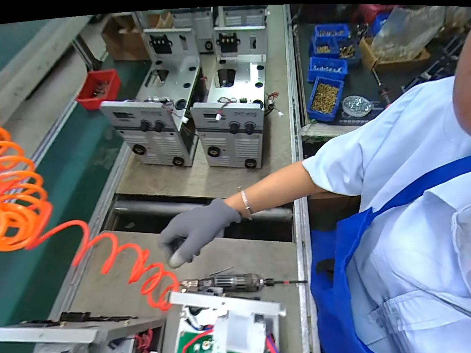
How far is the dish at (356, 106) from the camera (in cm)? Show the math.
Edge pixels: (341, 106), (372, 106)
Real span across the line of sight: about 11.6 cm
Apparent span = 372 - 341 = 31 px
Focal length: about 220 px
Depth = focal length * real span / apparent span = 220 * 11.6 / 31 = 82.3 cm
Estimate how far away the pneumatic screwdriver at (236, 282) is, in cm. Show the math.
Edge pixels: (180, 283), (307, 282)
Real span across the line of sight: about 33.1 cm
Apparent span = sqrt((307 - 180)^2 + (283 - 282)^2) = 127 px
Depth = focal length * real span / apparent span = 220 * 33.1 / 127 = 57.3 cm
